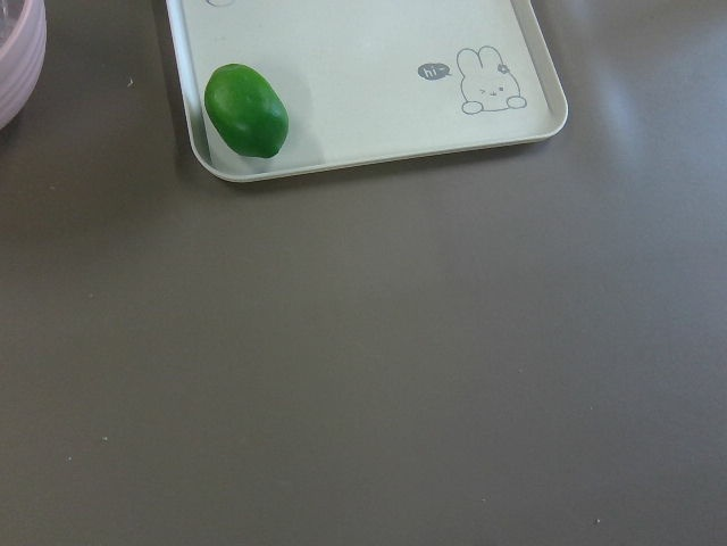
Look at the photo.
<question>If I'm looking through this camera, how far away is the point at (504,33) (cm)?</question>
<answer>It's about 46.6 cm away.</answer>
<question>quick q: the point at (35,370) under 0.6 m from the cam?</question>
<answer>yes</answer>
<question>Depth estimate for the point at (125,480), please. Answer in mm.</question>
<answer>The depth is 321 mm.</answer>
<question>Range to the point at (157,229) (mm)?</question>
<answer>The depth is 366 mm.</answer>
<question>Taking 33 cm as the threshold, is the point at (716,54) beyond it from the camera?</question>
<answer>yes</answer>
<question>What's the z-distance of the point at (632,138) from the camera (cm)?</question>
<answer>Around 46.1 cm.</answer>
